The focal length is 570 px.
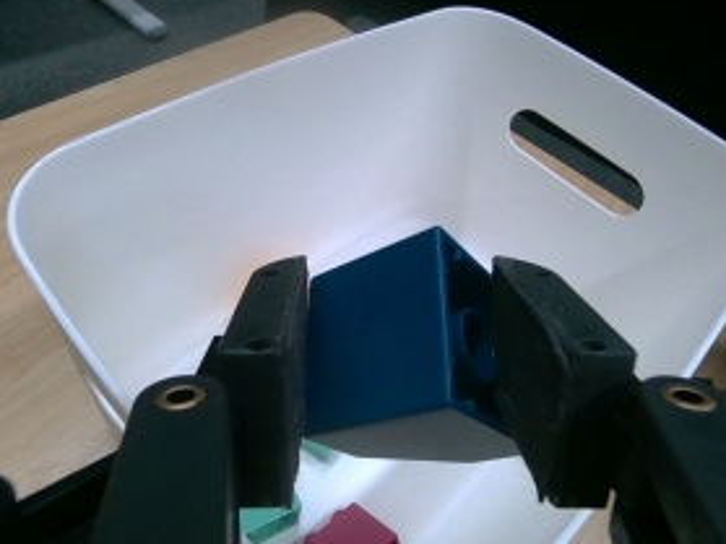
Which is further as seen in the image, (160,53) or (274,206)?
(160,53)

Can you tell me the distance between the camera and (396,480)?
275mm

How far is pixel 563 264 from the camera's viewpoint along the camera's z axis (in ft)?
1.10

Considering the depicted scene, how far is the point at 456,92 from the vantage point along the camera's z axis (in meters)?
0.32

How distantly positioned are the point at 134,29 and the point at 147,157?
1616 mm

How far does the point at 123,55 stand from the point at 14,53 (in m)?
0.27

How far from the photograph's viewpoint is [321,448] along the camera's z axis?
0.27m

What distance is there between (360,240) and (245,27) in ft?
5.08

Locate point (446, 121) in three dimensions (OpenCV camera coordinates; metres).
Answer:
(0.048, -0.088, 0.331)

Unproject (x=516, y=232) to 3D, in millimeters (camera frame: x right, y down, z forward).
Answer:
(93, -24, 348)

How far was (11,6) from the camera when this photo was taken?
60.34 inches

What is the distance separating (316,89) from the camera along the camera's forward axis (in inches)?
9.85

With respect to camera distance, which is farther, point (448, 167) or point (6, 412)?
point (448, 167)

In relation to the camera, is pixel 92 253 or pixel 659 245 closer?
pixel 92 253

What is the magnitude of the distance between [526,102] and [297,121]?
130 mm

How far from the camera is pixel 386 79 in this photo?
0.28 metres

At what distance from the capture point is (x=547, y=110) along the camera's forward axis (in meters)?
0.30
